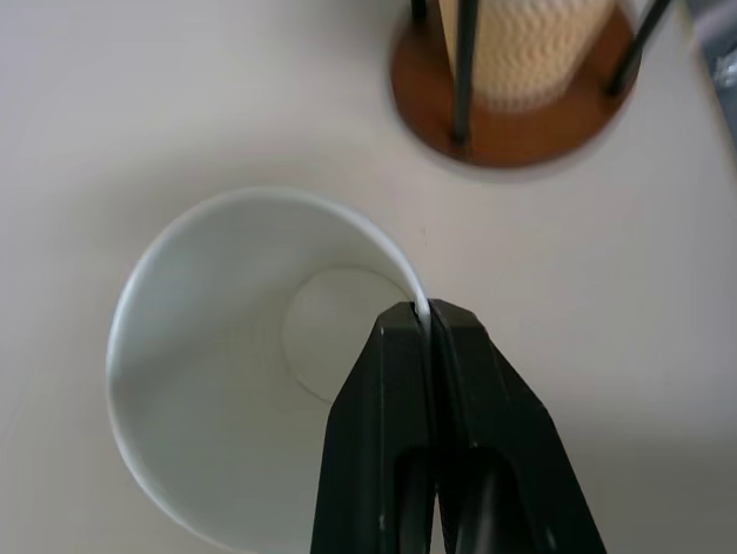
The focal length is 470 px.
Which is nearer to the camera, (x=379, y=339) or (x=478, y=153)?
(x=379, y=339)

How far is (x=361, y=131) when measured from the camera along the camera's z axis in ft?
0.726

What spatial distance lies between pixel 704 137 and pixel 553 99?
0.064 metres

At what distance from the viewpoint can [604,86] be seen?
19.9cm

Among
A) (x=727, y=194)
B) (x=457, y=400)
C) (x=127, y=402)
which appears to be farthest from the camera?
(x=727, y=194)

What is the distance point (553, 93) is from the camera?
7.89 inches

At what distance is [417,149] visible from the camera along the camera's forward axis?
21.6 cm

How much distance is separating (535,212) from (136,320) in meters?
0.164

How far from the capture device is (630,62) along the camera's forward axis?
174 mm

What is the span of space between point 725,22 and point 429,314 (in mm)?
214

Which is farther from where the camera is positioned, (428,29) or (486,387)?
(428,29)

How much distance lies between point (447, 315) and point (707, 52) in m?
0.204

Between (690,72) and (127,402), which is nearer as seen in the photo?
(127,402)

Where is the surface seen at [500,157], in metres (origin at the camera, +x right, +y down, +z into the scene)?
(0.058, -0.053, 0.203)

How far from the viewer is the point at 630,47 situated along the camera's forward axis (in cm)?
16.9

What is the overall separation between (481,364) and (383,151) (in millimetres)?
166

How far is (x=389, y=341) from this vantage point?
0.243 feet

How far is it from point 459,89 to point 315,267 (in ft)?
0.273

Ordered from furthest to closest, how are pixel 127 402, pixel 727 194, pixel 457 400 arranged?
pixel 727 194
pixel 127 402
pixel 457 400

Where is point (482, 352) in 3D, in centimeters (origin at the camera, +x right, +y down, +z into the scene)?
(1.7, 1.2, 7.1)

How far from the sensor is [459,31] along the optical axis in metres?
0.143

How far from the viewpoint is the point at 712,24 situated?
198 mm

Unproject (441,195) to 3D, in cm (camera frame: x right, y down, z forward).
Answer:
(3.3, -3.7, 20.9)
